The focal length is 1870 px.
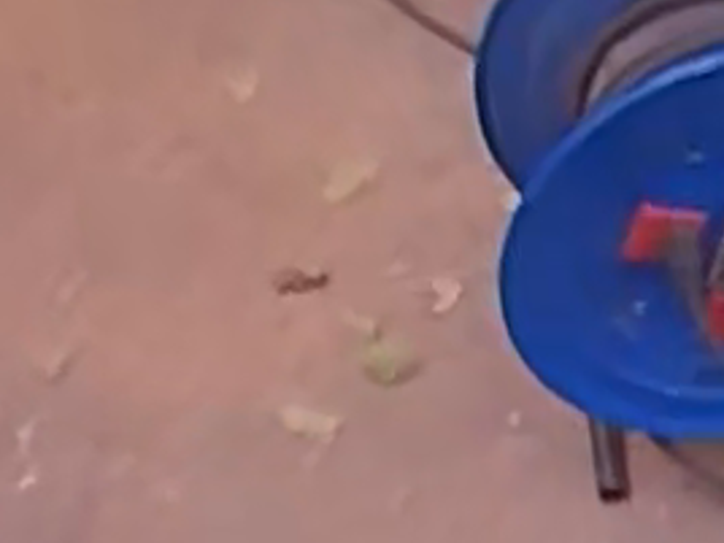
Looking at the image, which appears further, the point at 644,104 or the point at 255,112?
the point at 255,112

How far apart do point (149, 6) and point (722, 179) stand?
1.00 metres

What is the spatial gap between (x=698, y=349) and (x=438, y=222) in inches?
13.79

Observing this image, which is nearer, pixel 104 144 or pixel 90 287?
pixel 90 287

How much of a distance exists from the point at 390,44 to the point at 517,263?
0.58 metres

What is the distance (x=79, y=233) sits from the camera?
1.62 m

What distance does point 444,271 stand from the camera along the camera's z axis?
1406mm

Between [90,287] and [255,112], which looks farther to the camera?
[255,112]

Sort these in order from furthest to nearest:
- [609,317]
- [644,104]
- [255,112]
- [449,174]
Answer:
[255,112], [449,174], [609,317], [644,104]

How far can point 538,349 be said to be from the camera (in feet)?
3.80

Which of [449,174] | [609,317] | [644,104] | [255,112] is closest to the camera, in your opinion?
[644,104]

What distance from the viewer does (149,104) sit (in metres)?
1.82

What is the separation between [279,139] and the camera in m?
1.64

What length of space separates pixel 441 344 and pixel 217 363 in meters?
0.18

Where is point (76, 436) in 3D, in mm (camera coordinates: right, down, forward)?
(-203, 119, 1415)

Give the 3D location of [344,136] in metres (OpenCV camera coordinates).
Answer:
(-0.014, -0.112, 1.579)

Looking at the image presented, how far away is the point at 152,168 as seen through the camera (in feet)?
5.44

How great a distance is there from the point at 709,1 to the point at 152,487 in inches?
21.20

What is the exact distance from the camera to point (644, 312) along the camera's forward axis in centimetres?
109.3

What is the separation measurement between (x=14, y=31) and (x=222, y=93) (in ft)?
0.86

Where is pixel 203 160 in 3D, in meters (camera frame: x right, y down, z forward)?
(-0.131, -0.094, 1.622)

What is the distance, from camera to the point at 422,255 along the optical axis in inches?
55.78

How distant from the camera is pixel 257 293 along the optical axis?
1.49 m
